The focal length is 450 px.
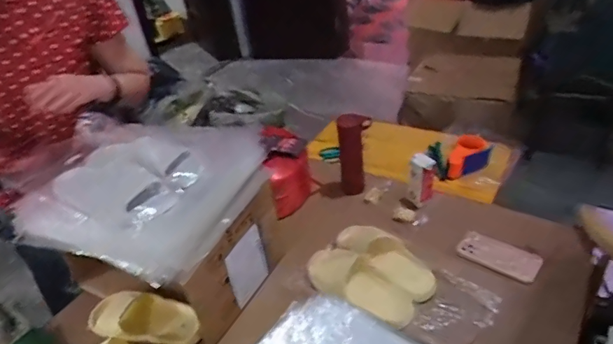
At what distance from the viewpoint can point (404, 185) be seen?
111.9cm

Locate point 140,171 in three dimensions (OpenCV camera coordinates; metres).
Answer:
(-0.293, -0.001, 0.787)

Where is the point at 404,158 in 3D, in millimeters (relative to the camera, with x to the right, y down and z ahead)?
(276, -38, 1255)

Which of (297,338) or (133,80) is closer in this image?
(297,338)

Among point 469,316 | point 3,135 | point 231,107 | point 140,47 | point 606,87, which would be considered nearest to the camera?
point 469,316

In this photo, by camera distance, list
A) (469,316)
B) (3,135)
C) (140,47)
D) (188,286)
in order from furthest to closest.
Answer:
(140,47), (3,135), (469,316), (188,286)

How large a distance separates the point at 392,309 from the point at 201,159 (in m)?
0.466

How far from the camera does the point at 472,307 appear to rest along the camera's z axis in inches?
33.39

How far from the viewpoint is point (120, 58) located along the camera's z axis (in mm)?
1056

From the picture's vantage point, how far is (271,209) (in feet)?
3.116

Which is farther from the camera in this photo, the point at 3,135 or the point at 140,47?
the point at 140,47

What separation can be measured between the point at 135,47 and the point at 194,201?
2.041 m

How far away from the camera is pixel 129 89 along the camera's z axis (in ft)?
3.458

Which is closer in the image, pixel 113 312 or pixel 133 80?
pixel 113 312

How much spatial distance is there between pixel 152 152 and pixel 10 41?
0.399 metres

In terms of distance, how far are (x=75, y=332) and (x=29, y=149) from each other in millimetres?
419

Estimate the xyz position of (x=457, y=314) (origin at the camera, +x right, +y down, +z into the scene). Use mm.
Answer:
(288, 272, 853)

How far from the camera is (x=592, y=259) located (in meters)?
0.928

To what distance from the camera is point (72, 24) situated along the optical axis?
37.56 inches

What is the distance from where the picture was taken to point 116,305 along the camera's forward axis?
878mm

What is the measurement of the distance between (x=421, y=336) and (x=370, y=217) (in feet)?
1.158

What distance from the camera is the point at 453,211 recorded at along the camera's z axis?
3.299ft

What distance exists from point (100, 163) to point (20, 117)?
1.142ft
